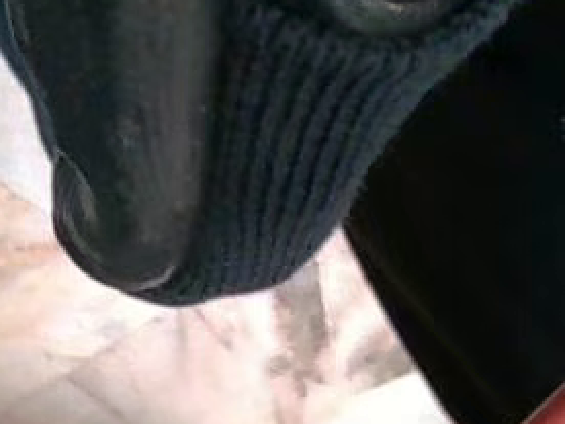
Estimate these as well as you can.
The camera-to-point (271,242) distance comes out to 7.0 centimeters.
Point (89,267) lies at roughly 7.7 centimeters from the camera.
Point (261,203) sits 6.7 centimeters from the camera.
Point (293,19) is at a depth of 6.6 centimeters.
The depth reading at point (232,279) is 7.3 centimeters.
